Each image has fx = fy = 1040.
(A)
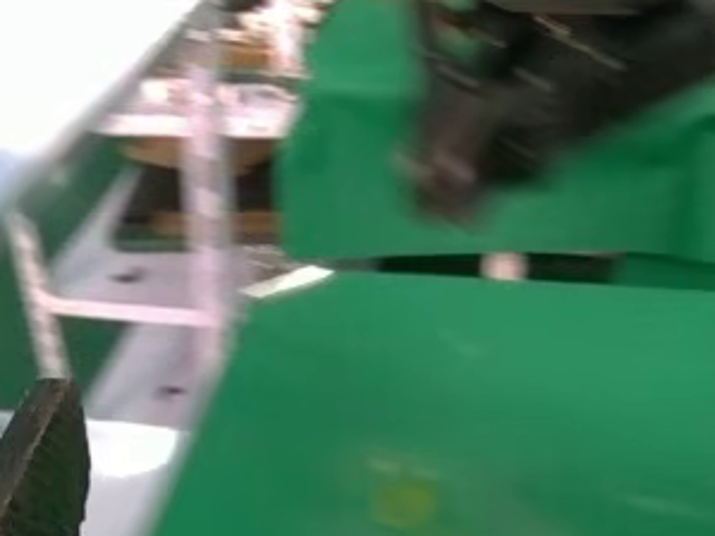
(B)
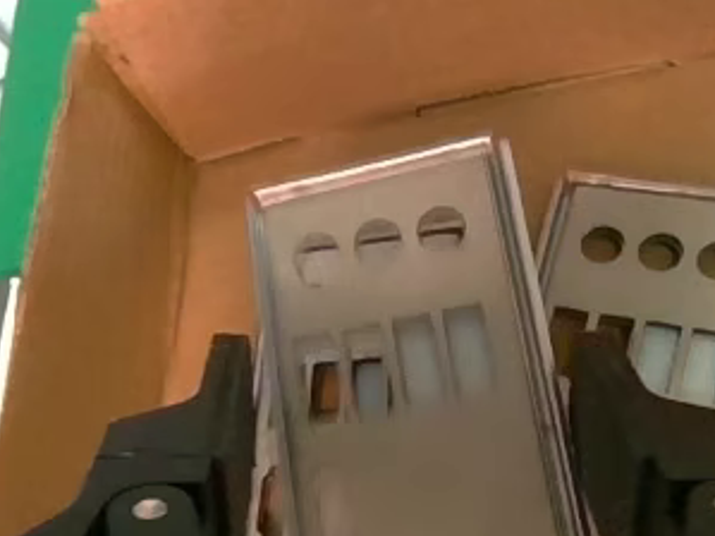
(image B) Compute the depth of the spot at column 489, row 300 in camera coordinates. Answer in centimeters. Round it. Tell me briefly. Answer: 18 cm.
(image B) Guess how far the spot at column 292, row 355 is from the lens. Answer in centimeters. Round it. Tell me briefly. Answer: Looks like 18 cm.
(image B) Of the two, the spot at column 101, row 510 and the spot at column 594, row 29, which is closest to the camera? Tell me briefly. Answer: Looks like the spot at column 101, row 510.
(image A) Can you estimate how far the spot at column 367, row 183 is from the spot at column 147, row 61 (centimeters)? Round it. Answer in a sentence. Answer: It's about 88 cm.
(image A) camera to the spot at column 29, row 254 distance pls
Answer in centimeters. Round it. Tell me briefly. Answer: 174 cm.
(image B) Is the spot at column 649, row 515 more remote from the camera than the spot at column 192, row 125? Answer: no
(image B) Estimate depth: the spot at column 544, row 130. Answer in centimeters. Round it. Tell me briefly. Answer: Close to 23 cm.
